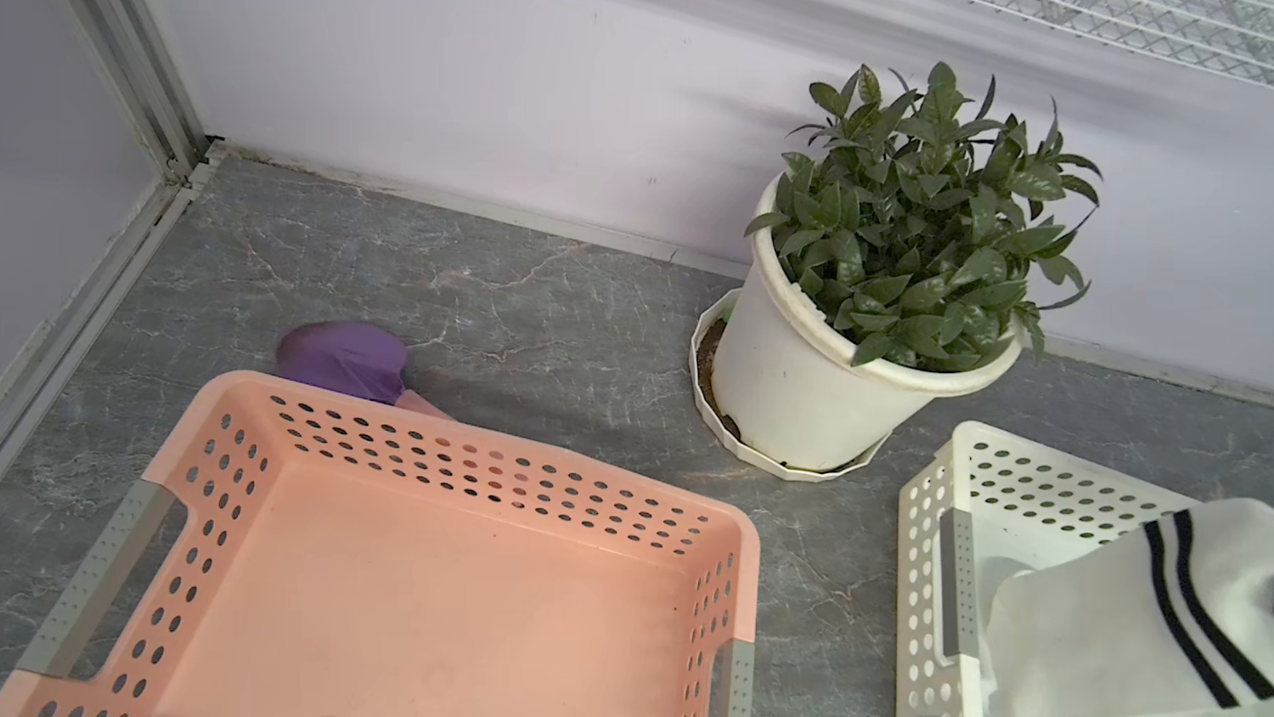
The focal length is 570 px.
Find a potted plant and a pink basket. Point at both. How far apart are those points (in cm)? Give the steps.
Potted plant: pixel (900, 232), depth ≈ 31.9 cm
Pink basket: pixel (419, 578), depth ≈ 34.4 cm
Gap in the image plane ≈ 33.4 cm
Depth gap = 34.4 - 31.9 = 2.5 cm
Straight-line distance = sqrt(gap in the image plane^2 + depth gap^2) = sqrt(33.4^2 + 2.5^2) = 33.5 cm
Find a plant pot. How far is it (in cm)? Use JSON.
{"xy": [809, 409], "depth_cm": 35.7}
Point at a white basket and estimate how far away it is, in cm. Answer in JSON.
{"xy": [1047, 511], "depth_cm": 42.6}
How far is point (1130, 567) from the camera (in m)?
0.284
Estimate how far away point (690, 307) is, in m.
0.486
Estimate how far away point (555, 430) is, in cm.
41.1
